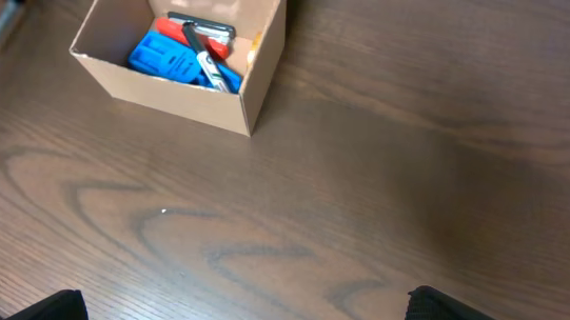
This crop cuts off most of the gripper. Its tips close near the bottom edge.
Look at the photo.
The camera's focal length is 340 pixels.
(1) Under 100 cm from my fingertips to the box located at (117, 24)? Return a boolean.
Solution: true
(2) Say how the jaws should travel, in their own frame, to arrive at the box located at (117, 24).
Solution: 15.2 cm to the left / 8.0 cm up / 37.7 cm forward
